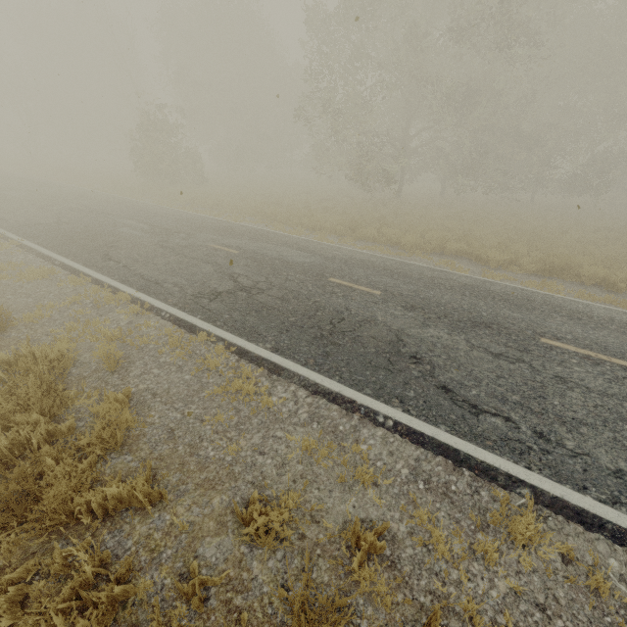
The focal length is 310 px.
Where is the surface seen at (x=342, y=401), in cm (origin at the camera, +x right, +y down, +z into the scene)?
(43, 132, 471)

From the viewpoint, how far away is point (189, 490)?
347 centimetres

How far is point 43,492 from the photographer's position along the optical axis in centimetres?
289

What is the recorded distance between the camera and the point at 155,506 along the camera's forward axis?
330cm

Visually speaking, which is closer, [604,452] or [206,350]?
[604,452]

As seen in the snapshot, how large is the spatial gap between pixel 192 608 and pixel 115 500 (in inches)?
50.7

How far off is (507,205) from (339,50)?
16391 millimetres

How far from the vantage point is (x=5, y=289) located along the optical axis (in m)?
7.54

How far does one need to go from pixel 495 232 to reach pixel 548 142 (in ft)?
47.4

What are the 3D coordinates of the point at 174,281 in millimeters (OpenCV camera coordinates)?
(-3541, -813, 8008)

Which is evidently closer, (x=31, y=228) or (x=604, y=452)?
(x=604, y=452)

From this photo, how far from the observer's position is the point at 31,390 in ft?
12.8

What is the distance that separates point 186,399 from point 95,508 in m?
1.74

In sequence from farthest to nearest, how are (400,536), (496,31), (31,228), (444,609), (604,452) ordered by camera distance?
(496,31) → (31,228) → (604,452) → (400,536) → (444,609)

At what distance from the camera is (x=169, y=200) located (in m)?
19.8

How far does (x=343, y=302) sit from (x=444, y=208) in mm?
18600

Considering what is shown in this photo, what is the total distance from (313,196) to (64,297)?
19.7 m

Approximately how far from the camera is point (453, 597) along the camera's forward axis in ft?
9.07

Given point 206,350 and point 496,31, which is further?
point 496,31

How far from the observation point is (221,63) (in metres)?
31.1

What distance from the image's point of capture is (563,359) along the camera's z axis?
5766 mm

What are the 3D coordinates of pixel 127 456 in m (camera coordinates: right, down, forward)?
(-2.25, 1.73, 3.80)

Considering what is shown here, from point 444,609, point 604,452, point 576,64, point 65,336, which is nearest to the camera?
point 444,609
